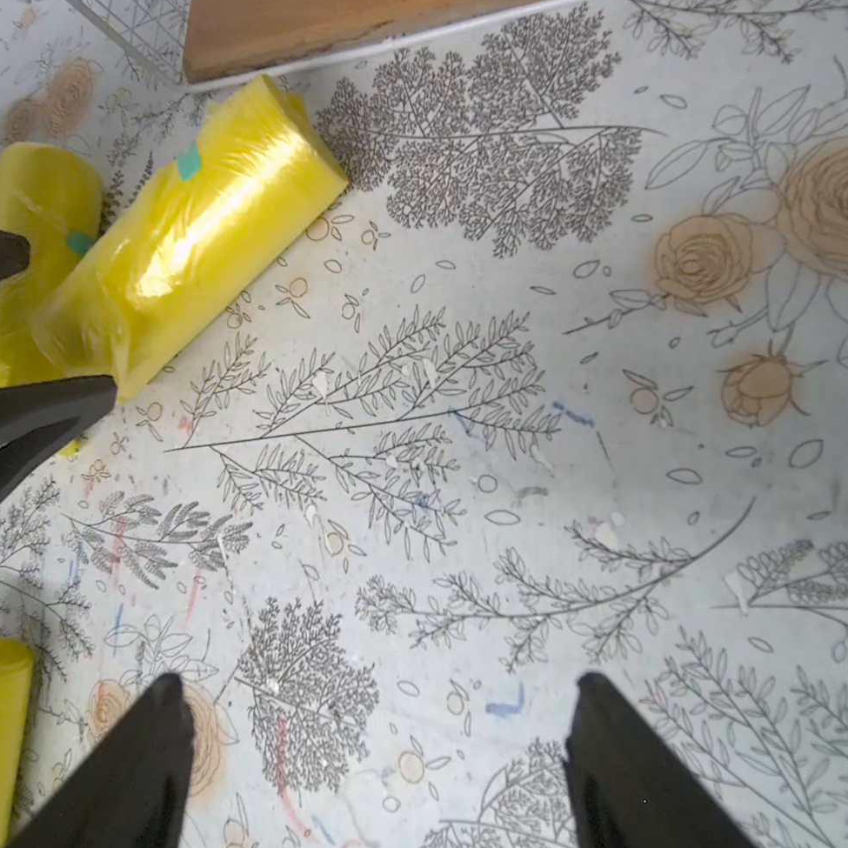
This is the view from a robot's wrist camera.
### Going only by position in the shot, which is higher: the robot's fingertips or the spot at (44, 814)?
the robot's fingertips

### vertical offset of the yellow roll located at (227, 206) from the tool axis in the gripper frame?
4.4 cm up

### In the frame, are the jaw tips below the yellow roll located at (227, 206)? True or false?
true

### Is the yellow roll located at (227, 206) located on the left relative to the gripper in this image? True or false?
true

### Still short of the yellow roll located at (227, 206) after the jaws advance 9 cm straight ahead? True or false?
true

